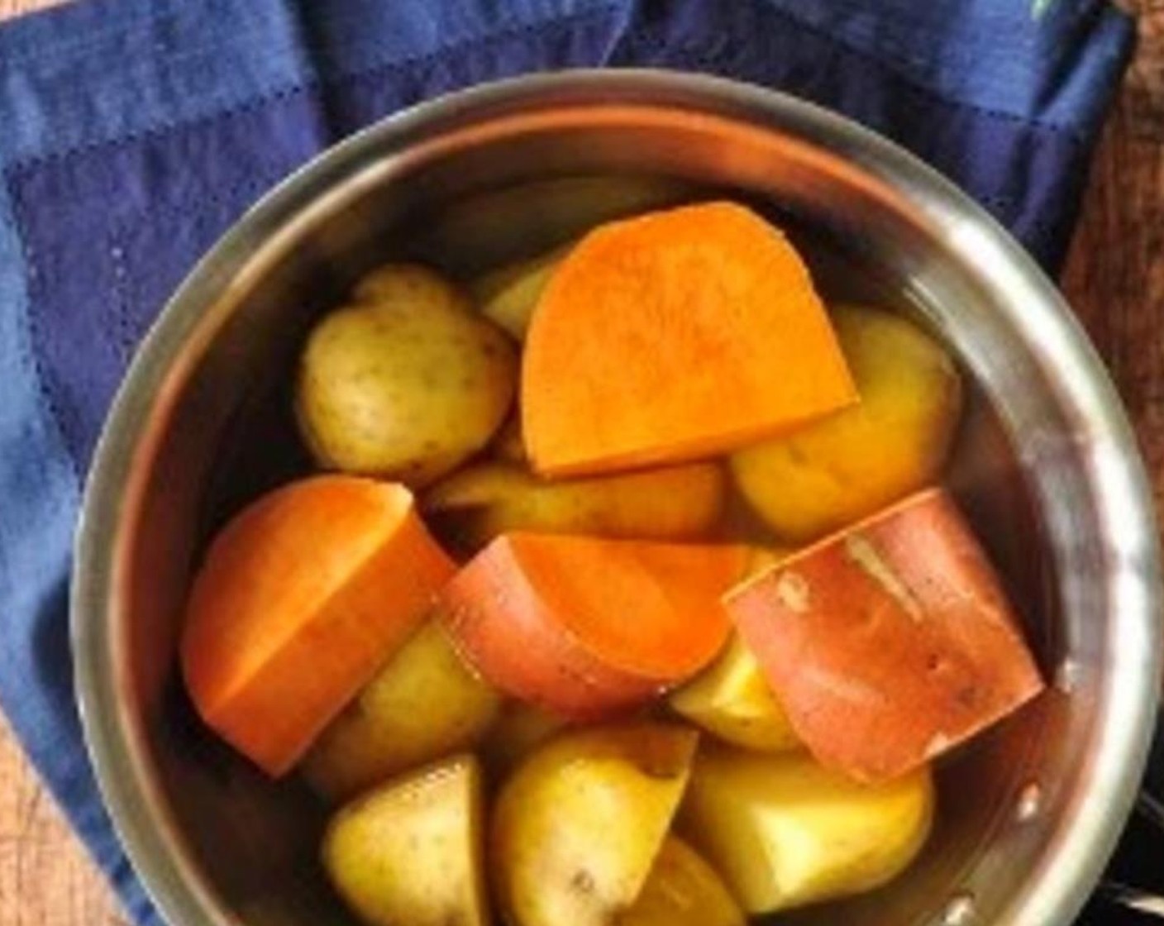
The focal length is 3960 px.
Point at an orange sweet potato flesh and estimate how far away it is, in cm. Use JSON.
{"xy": [675, 344], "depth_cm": 74.0}
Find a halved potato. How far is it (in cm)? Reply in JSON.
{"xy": [801, 826], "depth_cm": 73.5}
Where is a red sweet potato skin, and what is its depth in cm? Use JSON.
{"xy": [889, 638], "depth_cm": 73.4}
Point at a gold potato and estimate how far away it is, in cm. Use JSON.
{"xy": [578, 502], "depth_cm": 74.5}
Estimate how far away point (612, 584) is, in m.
0.74
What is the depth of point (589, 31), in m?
0.77
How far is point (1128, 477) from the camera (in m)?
0.71
